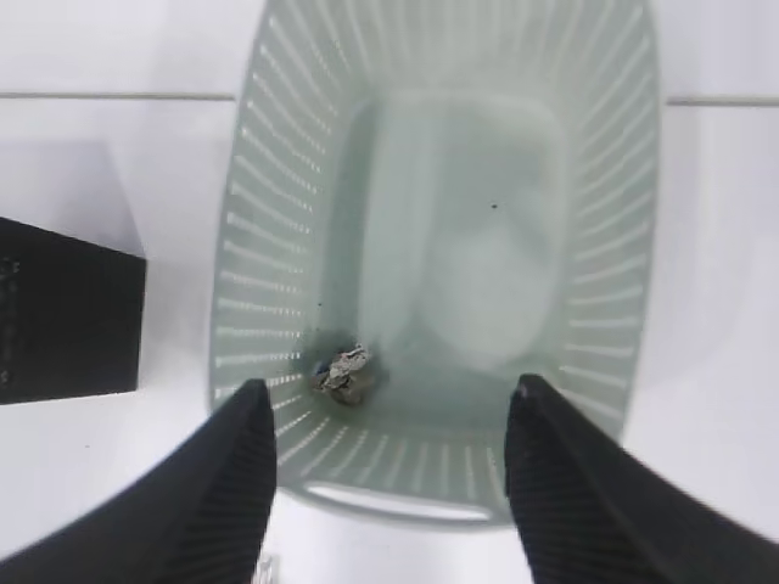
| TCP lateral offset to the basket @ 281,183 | left: 4 cm |
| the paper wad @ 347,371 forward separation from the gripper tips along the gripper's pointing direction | 15 cm |
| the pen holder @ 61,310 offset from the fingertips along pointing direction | 13 cm |
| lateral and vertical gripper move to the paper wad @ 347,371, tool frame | left: 2 cm; down: 9 cm |
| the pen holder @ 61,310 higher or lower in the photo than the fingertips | higher |
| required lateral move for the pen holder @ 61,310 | left |
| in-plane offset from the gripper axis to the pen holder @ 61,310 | left: 14 cm; down: 5 cm |
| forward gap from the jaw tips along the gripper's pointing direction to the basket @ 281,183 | 17 cm |
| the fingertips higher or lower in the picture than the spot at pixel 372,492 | higher |
